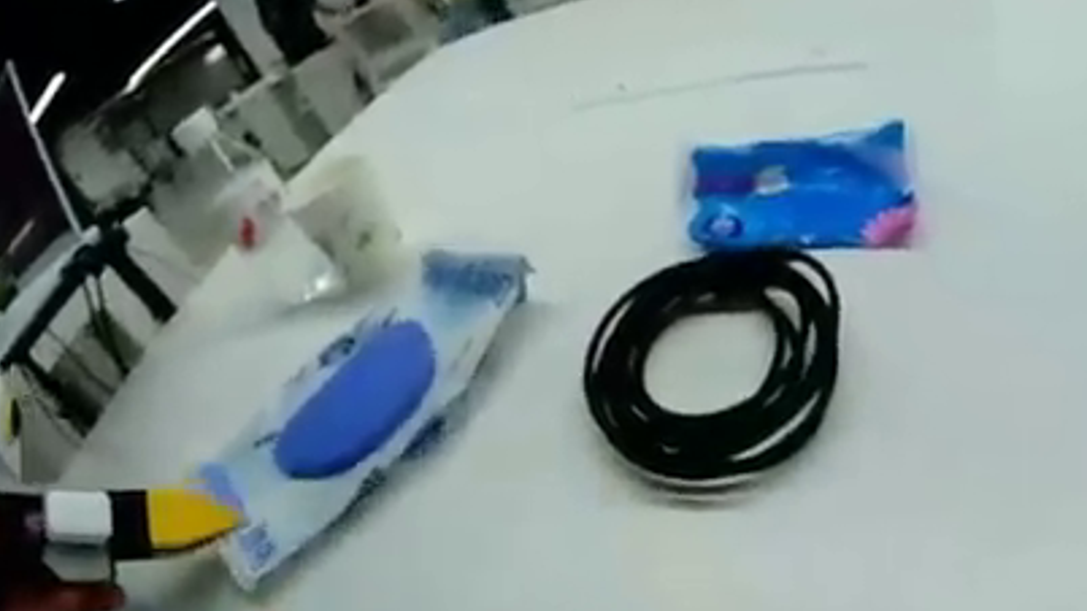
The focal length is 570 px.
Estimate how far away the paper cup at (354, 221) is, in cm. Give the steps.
True size ~ 5.7 cm
Edges: (319, 251), (382, 200)
Size in the image = sqrt((382 - 319)**2 + (251 - 200)**2) = 81 px
Depth = focal length * true size / size in the image = 570 * 5.7 / 81 = 40.1 cm
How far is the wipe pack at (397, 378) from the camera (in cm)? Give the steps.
True size ~ 20.3 cm
Edges: (244, 520), (527, 260)
Size in the image = sqrt((527 - 244)**2 + (520 - 260)**2) = 384 px
Depth = focal length * true size / size in the image = 570 * 20.3 / 384 = 30.1 cm
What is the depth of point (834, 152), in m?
0.25
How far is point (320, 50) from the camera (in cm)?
297.0
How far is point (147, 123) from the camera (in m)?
4.18
